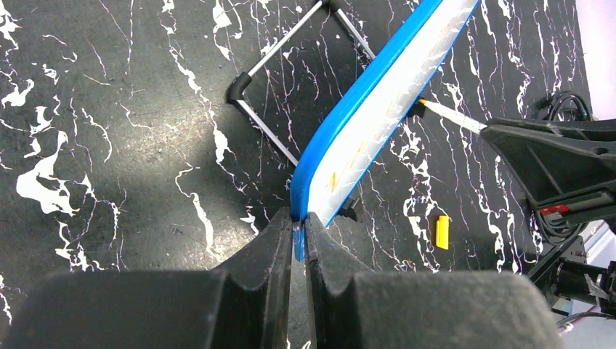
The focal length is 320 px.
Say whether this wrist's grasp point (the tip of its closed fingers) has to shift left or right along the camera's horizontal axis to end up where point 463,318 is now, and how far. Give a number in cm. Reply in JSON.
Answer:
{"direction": "right", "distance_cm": 1.8}

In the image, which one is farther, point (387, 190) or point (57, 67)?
point (387, 190)

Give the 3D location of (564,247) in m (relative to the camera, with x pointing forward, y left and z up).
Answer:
(0.543, -0.459, -0.122)

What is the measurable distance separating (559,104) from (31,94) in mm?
697

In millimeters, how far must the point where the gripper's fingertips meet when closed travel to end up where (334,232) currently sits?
181

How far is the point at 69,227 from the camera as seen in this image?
0.712ft

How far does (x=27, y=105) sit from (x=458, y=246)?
0.467 metres

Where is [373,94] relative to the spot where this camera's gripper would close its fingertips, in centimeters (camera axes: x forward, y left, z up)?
(-4.1, -2.7, 4.7)

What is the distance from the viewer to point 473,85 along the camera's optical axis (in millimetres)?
432

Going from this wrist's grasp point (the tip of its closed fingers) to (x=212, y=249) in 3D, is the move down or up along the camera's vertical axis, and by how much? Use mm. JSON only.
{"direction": "down", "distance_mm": 43}

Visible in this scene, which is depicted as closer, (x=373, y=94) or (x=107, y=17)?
(x=373, y=94)

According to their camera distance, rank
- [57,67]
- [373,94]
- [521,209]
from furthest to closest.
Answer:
[521,209] → [57,67] → [373,94]

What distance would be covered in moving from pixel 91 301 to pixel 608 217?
32.9 centimetres

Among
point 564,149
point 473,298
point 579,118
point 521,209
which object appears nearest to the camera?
point 473,298

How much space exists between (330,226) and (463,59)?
0.981ft

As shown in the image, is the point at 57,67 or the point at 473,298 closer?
the point at 473,298

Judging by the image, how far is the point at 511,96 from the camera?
0.476 m

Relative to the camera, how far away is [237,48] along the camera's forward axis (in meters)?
0.274

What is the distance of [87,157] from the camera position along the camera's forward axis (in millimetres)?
222

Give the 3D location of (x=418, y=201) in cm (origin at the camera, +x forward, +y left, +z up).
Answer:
(38.1, -14.1, -2.8)

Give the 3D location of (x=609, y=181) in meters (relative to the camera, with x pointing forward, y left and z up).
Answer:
(0.230, -0.227, -0.003)

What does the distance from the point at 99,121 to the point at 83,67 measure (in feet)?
0.127

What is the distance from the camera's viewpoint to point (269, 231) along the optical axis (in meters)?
0.111

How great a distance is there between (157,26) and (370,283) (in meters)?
0.275

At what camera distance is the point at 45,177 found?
0.211 meters

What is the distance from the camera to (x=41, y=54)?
0.687 ft

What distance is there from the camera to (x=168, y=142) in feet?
0.813
